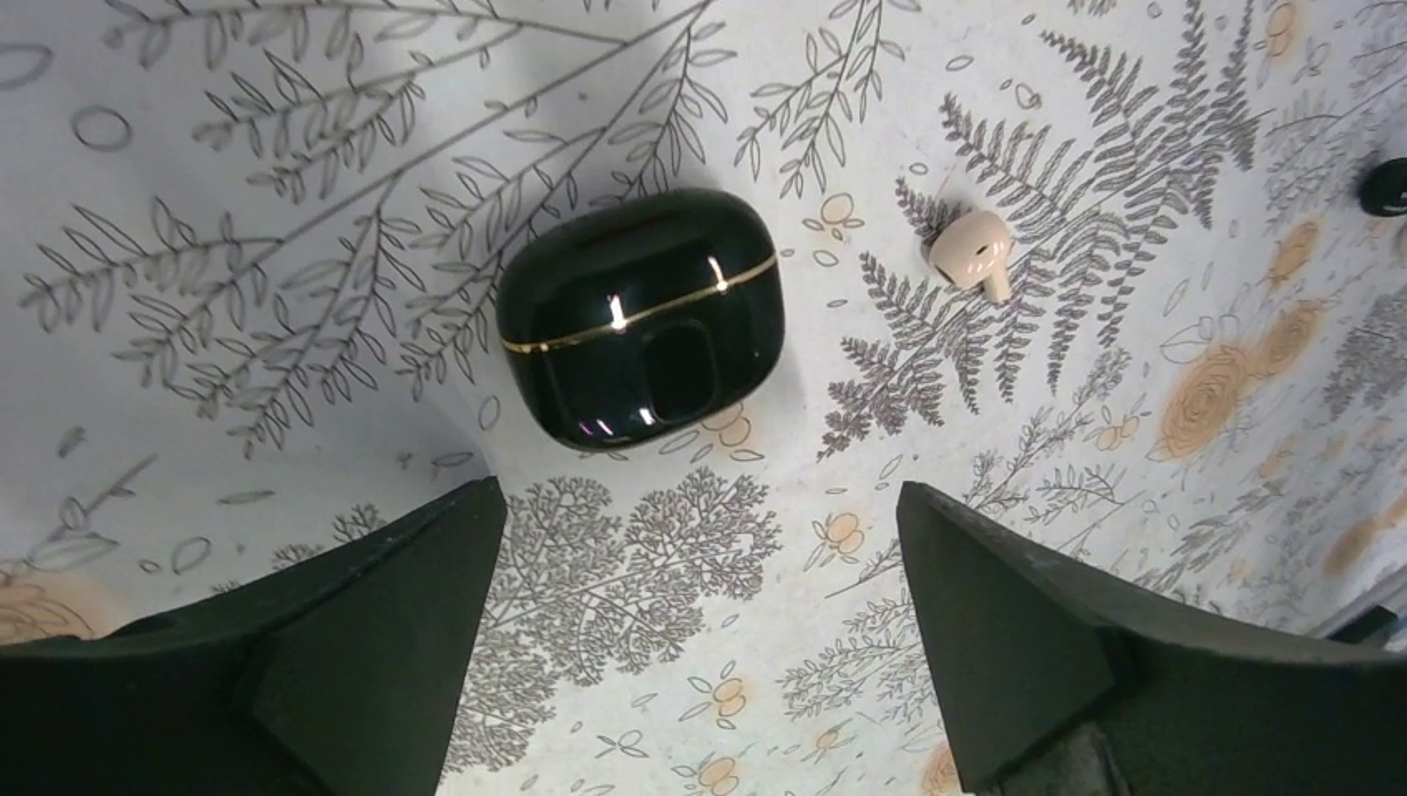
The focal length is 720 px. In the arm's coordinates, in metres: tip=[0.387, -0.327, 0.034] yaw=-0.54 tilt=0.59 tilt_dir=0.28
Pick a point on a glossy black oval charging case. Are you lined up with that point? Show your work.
Glossy black oval charging case: pixel (644, 315)
Spot straight below the gripper: (661, 452)
Error right in the picture ≈ -0.011 m
Error up in the picture ≈ 0.042 m
Picture right, in the arm's axes = (cos(yaw), sin(yaw)) = (cos(-0.54), sin(-0.54)) = (0.858, -0.514)
Picture up, in the arm's axes = (-sin(yaw), cos(yaw)) = (0.514, 0.858)
Move = error right × picture right + error up × picture up = -0.011 × (0.858, -0.514) + 0.042 × (0.514, 0.858) = (0.012, 0.042) m
Goal = tip + move = (0.387, -0.327) + (0.012, 0.042) = (0.399, -0.285) m
Distance to move = √(0.012² + 0.042²) = 0.044 m
Lined up (within 0.02 m)? 0.044 ≥ 0.02, so no
